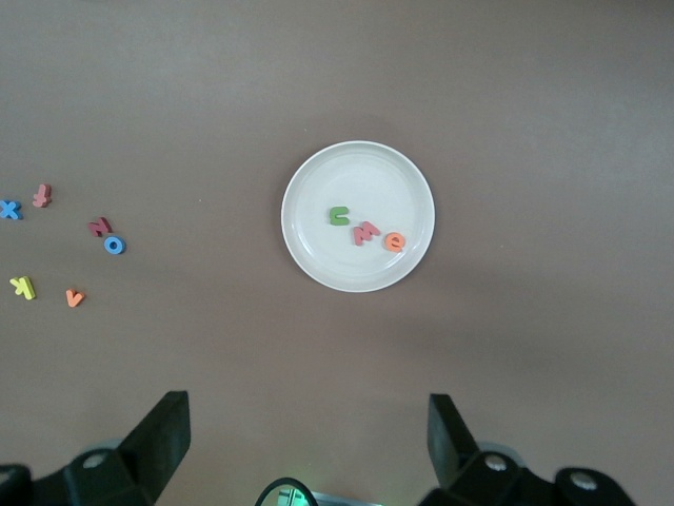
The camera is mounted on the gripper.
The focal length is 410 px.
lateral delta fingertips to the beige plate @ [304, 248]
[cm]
3.3 centimetres left

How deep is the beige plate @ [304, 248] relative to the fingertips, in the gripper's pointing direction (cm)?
About 39.4 centimetres

